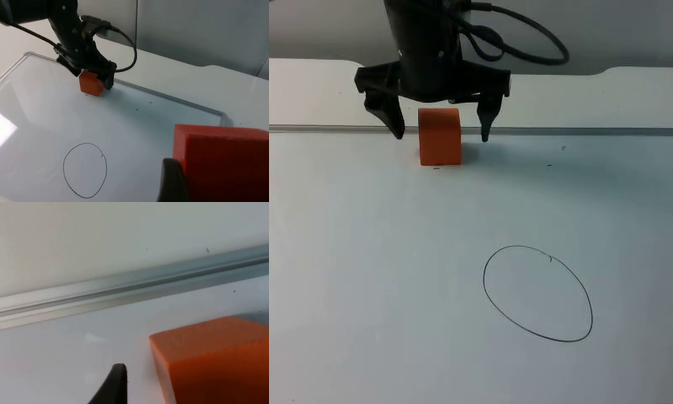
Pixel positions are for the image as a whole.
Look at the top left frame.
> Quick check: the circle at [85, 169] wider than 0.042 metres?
Yes
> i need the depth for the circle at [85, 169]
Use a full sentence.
The distance between the lens and the circle at [85, 169] is 53.1 centimetres.
